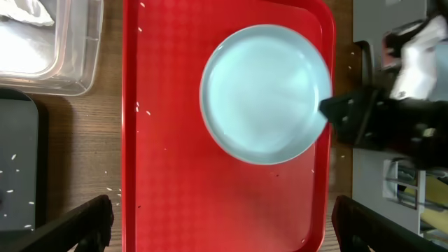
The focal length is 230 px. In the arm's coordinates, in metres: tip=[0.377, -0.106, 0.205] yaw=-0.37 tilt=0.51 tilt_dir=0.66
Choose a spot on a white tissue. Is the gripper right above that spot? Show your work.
White tissue: at (25, 10)
Where the gripper would land: (178, 147)
Error right in the picture ≈ -0.155 m
Error up in the picture ≈ 0.145 m
Picture right, in the arm's axes = (cos(yaw), sin(yaw)) = (cos(-0.37), sin(-0.37)) = (0.932, -0.362)
Picture up, in the arm's axes = (-sin(yaw), cos(yaw)) = (0.362, 0.932)
Move = error right · picture right + error up · picture up = -0.155 · (0.932, -0.362) + 0.145 · (0.362, 0.932) = (-0.092, 0.191) m
Target = tip + move = (0.377, -0.106) + (-0.092, 0.191) = (0.285, 0.085) m
Length of the move = √((-0.092)² + 0.191²) = 0.212 m
Lined up (within 0.02 m)? 0.212 ≥ 0.02, so no
